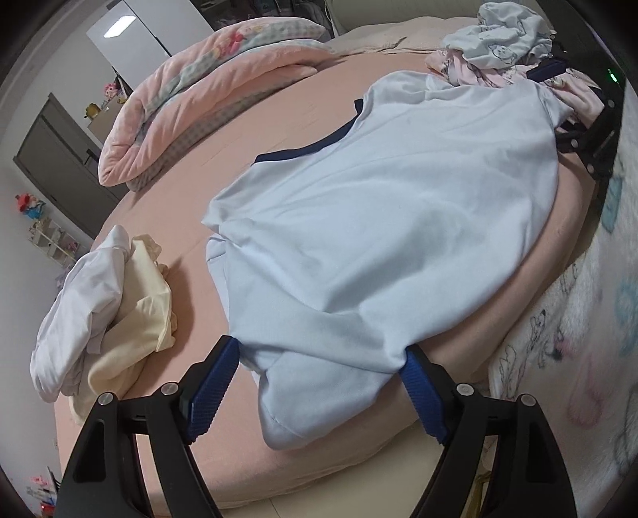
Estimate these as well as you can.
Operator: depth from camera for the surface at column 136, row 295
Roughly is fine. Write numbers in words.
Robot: Eighteen centimetres
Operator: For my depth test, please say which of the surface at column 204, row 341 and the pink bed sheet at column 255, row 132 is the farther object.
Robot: The pink bed sheet at column 255, row 132
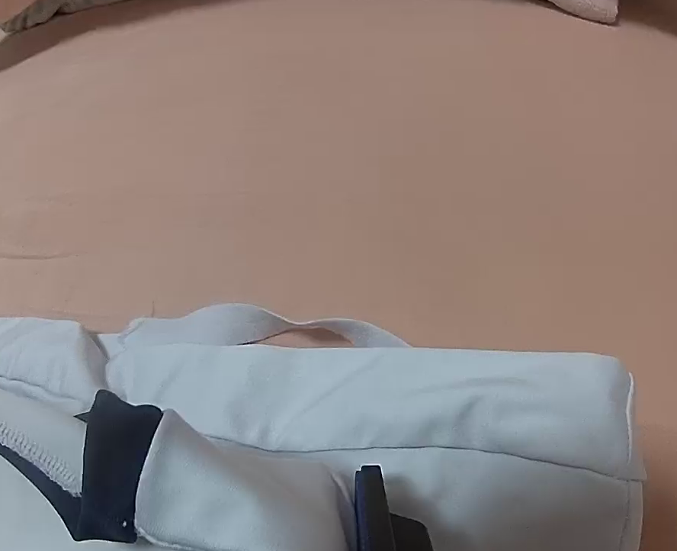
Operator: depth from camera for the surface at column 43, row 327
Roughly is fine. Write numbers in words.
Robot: Nineteen centimetres
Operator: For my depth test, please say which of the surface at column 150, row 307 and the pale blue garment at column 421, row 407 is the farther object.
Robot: The surface at column 150, row 307
